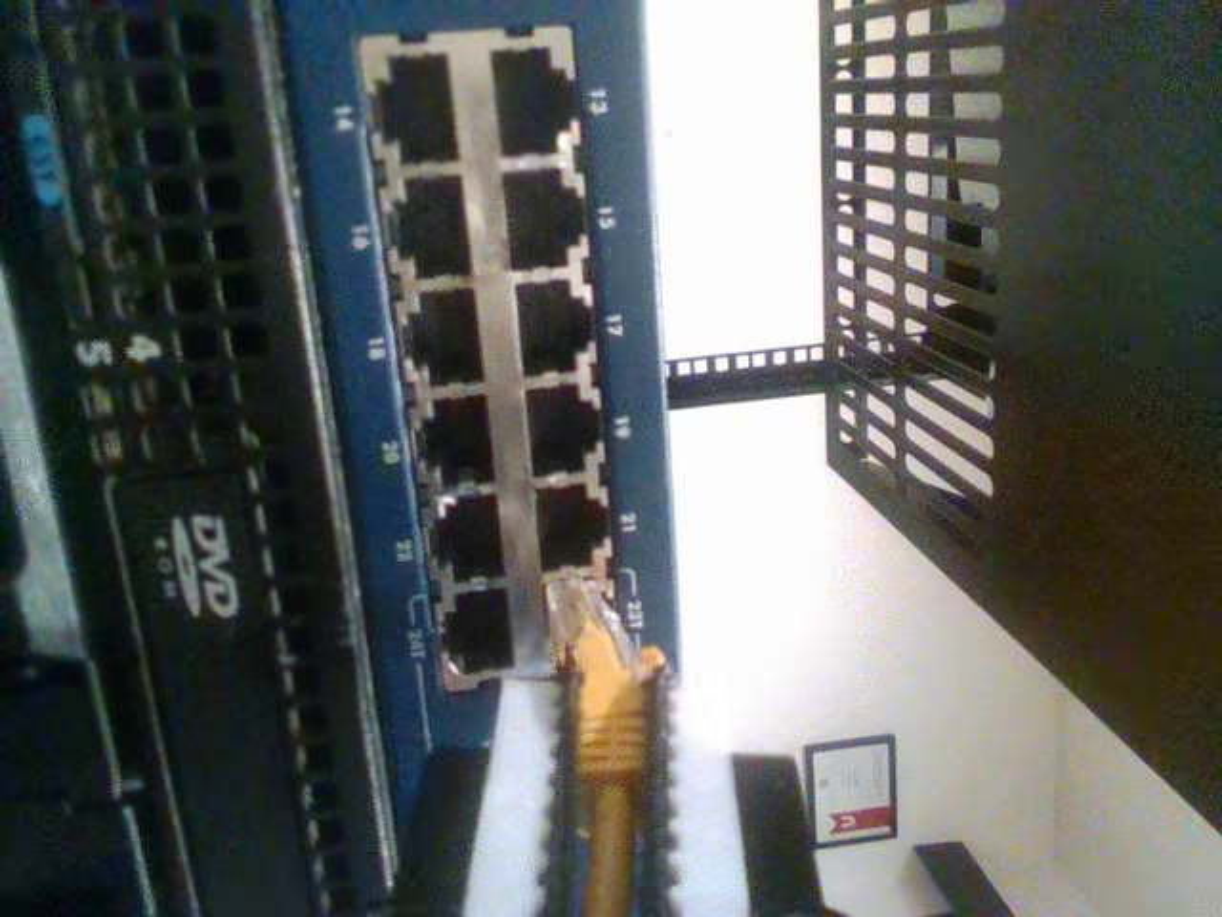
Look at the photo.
Q: If someone slid the black grille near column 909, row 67 over to the DVD logo, would it travel up or down in the frame?
A: Down
Q: Would the black grille have to shift to the right or to the left to be centred horizontally in the shot?
A: Left
Q: Moving the black grille horizontally to reach the DVD logo: right or left?
A: Left
